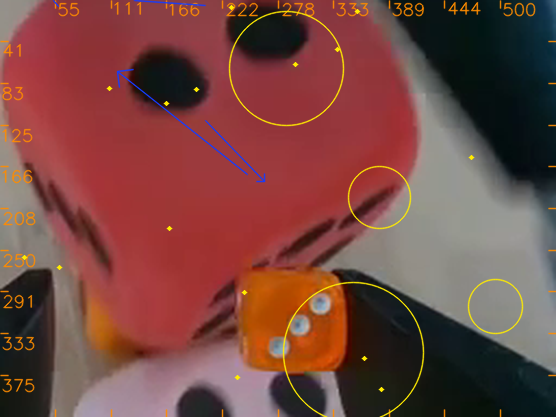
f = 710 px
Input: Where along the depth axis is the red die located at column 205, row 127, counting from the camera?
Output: The red die located at column 205, row 127 sits 14.9 centimetres from the camera.
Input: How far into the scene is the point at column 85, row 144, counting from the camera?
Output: Along the camera's viewing axis, the point at column 85, row 144 is 14.5 centimetres out.
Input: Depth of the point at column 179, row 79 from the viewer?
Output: From the lens, the point at column 179, row 79 is about 15.2 centimetres away.
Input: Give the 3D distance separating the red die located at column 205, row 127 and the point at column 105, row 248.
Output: The straight-line distance between the red die located at column 205, row 127 and the point at column 105, row 248 is 3.5 centimetres.
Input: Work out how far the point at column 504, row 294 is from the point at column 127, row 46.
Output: The Euclidean distance from the point at column 504, row 294 to the point at column 127, row 46 measures 25.4 centimetres.
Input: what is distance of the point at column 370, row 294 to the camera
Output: Measured from the camera, the point at column 370, row 294 is 10.2 centimetres away.
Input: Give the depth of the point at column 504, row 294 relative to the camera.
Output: Seen from the camera, the point at column 504, row 294 lies at a depth of 35.4 centimetres.
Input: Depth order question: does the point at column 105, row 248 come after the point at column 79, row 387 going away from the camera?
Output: no
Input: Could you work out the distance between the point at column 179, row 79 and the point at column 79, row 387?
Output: As the crow flies, the point at column 179, row 79 to the point at column 79, row 387 is 17.6 centimetres.
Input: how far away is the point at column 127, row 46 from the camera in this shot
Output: The photo places the point at column 127, row 46 at a depth of 15.3 centimetres.
